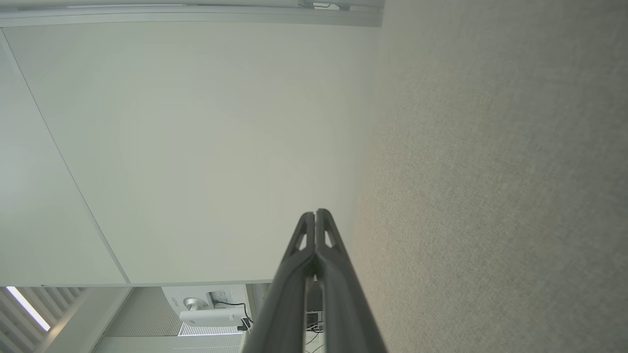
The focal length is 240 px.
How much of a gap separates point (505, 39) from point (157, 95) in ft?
2.166

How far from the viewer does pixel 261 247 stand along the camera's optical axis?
80.3 centimetres

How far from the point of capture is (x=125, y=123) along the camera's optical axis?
1.937 feet

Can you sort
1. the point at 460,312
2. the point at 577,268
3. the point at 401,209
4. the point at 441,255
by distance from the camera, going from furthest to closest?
the point at 401,209 > the point at 441,255 > the point at 460,312 > the point at 577,268

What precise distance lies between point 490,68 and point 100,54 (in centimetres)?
72.6

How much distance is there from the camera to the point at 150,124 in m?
0.598

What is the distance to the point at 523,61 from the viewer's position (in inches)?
5.35

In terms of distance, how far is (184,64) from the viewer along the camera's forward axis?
0.538 meters

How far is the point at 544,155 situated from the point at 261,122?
0.566 metres

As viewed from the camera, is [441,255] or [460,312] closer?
[460,312]

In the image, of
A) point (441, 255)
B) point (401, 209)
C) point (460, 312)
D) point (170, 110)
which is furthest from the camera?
point (170, 110)

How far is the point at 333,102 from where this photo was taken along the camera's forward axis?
59.5 centimetres

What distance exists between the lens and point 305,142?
2.077 feet

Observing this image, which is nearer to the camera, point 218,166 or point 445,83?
point 445,83

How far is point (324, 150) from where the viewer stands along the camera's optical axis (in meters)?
0.650

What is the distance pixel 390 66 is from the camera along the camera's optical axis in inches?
12.99

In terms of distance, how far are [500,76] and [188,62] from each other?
599 mm

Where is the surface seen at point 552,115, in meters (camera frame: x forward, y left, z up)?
(0.121, -0.126, 0.042)

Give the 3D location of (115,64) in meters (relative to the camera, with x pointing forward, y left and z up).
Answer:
(0.526, 0.446, 0.294)

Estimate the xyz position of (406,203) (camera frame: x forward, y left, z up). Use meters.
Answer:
(0.268, -0.103, -0.009)

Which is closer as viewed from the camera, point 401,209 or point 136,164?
point 401,209

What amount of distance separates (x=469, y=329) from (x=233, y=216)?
0.670m

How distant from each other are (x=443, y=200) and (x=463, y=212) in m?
0.024
